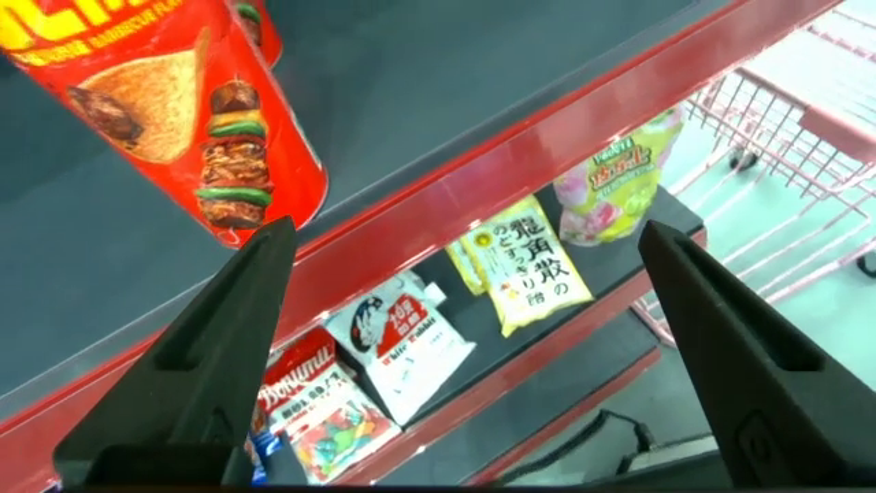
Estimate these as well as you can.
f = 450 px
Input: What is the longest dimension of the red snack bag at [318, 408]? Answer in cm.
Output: 15.8cm
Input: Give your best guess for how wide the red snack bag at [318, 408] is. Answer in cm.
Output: 9.7cm
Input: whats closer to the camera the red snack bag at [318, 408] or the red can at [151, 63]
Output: The red can
